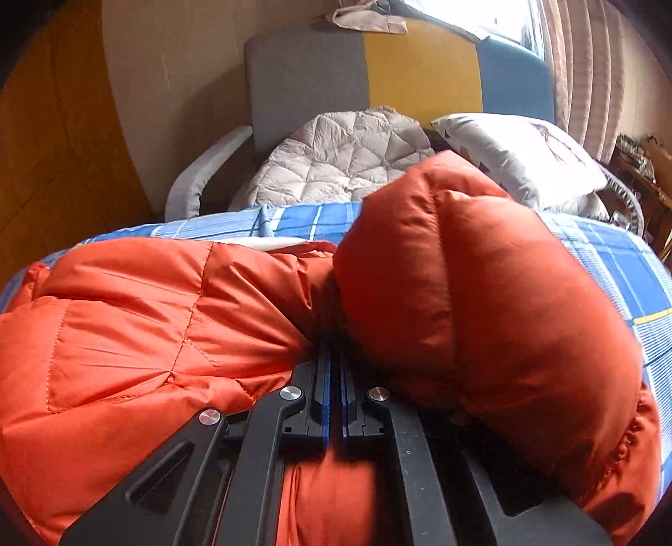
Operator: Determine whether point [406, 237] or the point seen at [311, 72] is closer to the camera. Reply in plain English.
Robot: Of the point seen at [311, 72] and point [406, 237], the one nearer the lens is point [406, 237].
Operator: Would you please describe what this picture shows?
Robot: A black two-jawed gripper is at a puffy orange-red quilted item on a blue plaid cloth, with a grey, yellow and blue sofa-like seat holding a pale quilted item and a white pillow behind it.
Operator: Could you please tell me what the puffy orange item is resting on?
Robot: A blue plaid cloth
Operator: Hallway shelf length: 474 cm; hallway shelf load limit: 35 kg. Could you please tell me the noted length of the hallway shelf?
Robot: The hallway shelf's noted length is 474 cm.
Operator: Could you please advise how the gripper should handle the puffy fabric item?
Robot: Pinch a fold of the fabric gently and lift it slowly so that the stitching does not snag or tear.
